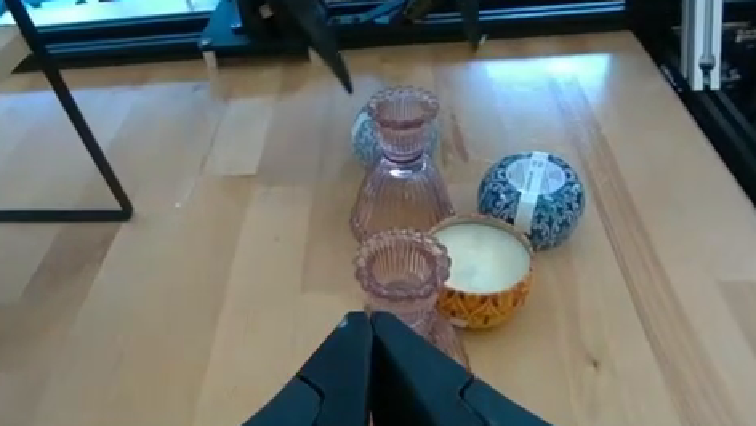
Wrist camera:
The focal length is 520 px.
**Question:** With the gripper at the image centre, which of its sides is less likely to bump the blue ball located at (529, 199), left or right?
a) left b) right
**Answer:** a)

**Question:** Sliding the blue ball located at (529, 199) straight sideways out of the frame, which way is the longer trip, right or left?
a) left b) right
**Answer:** a)

